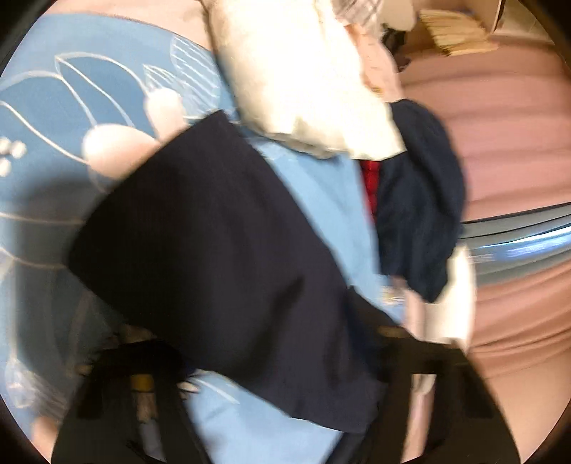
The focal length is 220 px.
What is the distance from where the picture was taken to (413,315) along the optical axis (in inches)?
16.34

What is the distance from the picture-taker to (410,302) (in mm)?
403

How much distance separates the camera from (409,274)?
279 mm

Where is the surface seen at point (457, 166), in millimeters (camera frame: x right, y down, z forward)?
(249, -98, 234)

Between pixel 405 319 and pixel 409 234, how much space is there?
0.249 meters

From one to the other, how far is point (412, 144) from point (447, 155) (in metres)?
0.059

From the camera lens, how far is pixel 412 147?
0.763ft

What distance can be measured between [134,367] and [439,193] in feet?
1.138

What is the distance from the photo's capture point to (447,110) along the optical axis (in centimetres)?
62.8

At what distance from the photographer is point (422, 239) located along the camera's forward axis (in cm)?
26.0

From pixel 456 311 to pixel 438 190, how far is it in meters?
0.360

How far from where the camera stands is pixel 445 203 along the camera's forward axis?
0.246 metres

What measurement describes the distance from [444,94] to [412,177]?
818 millimetres

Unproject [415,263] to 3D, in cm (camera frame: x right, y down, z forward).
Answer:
(18.5, 4.1, 27.2)

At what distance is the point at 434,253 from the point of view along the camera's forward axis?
10.47 inches

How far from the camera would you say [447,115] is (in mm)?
638

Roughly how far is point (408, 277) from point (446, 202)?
0.403ft

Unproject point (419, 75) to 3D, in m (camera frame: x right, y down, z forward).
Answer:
(0.587, -0.698, 0.636)
